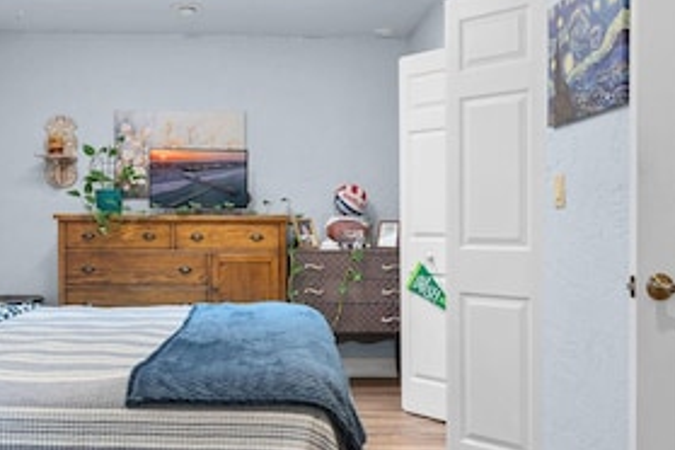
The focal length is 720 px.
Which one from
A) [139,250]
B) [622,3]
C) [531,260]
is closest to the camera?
[622,3]

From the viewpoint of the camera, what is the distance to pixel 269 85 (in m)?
5.15

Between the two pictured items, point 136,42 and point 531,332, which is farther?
point 136,42

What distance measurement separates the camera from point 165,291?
4516 mm

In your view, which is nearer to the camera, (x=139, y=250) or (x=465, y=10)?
(x=465, y=10)

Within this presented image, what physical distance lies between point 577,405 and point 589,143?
87 centimetres

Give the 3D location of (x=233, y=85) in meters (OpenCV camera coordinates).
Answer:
(-0.77, -1.00, 5.10)

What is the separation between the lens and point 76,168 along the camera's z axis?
498 cm

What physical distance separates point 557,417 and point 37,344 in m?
1.80

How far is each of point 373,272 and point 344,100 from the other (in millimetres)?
1362

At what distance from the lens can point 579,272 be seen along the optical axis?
8.18 ft

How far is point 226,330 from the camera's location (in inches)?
89.4

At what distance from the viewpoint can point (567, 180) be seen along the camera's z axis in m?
2.58

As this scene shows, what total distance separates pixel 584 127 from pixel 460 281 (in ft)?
3.00

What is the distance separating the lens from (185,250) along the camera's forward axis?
4.54 metres

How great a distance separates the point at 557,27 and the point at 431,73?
1.42 m

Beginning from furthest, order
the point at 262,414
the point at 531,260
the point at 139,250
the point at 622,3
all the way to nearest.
the point at 139,250 → the point at 531,260 → the point at 622,3 → the point at 262,414

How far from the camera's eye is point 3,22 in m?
4.63

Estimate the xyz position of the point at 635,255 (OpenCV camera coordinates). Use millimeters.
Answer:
(779, 79, 1993)

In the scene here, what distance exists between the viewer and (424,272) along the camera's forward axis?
13.3 feet

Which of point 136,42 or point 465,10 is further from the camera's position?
point 136,42

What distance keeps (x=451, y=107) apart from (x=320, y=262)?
5.89 feet

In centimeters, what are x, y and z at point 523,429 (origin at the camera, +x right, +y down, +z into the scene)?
(71, 80, 290)
